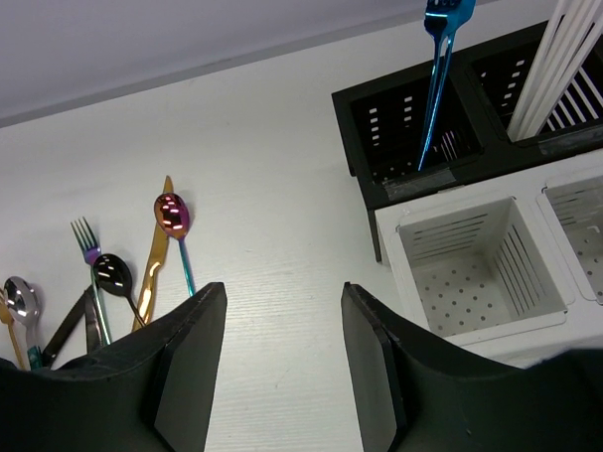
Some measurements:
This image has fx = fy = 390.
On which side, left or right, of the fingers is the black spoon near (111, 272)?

Left.

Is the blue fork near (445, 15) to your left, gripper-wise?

No.

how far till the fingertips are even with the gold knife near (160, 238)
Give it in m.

0.217 m.

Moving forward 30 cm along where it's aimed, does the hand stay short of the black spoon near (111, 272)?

No.

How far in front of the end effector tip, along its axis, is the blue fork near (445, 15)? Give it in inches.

8.1 in.

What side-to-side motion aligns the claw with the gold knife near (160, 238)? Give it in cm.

Left 14.4 cm.

